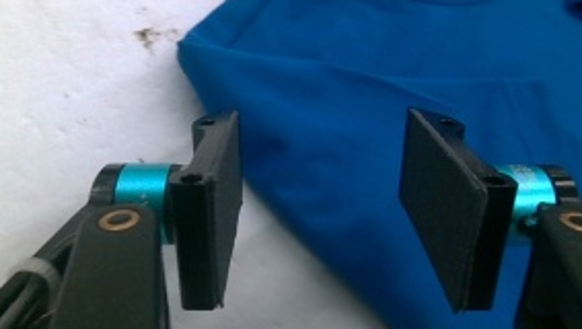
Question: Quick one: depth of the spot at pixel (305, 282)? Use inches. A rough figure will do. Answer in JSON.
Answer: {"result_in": 5}

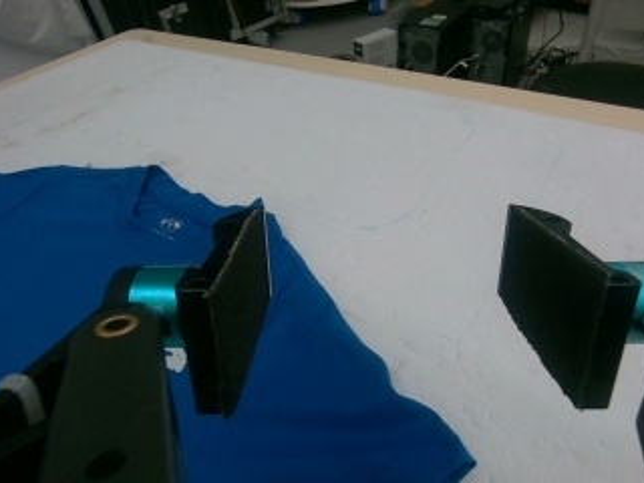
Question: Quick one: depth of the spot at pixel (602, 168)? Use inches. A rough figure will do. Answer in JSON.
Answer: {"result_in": 12}

